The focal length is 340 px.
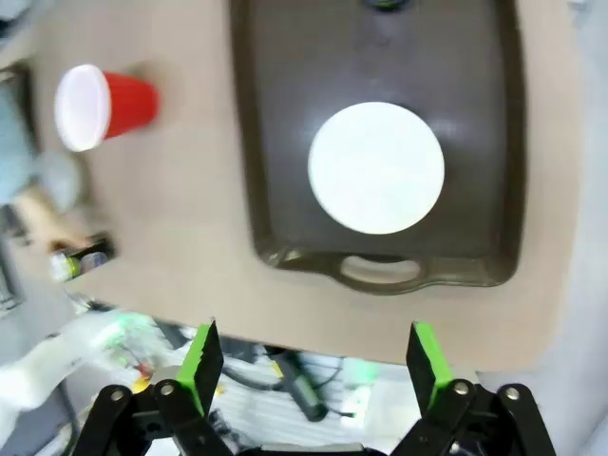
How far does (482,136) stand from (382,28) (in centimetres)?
14.2

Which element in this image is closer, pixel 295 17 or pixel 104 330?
pixel 295 17

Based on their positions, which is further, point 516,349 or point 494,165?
point 516,349

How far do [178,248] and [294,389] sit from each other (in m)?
0.36

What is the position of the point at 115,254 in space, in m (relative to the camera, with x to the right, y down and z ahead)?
(-0.328, 0.032, 0.522)

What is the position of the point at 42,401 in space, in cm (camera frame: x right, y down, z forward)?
(-63.7, 39.6, 57.5)

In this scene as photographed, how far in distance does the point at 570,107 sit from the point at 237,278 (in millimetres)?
442

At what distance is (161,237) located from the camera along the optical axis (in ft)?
1.54

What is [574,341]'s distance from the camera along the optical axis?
1.12 metres

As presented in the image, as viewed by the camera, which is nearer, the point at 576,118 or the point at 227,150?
the point at 576,118

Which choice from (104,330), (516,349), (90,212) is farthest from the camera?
(104,330)

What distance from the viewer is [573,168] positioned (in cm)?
26.9

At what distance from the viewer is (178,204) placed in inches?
17.26

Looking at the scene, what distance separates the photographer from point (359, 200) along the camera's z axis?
29.9 cm

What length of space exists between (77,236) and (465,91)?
0.54 metres

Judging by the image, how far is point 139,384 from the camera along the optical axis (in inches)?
31.58

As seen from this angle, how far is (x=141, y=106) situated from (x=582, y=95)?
1.590 ft

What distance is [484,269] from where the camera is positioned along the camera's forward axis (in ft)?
1.06

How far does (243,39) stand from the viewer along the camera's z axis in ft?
1.05

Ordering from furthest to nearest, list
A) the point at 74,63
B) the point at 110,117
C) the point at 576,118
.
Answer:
the point at 74,63
the point at 110,117
the point at 576,118

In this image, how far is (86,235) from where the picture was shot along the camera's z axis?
53.8 centimetres

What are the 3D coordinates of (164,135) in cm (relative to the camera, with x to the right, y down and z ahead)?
(-18.7, -13.0, 40.9)

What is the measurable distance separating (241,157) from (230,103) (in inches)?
2.80
